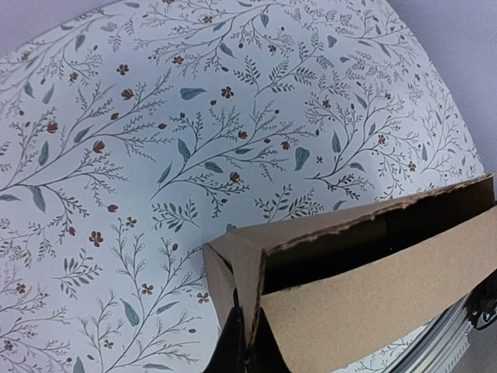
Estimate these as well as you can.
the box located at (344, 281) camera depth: 112 mm
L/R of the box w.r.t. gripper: Right
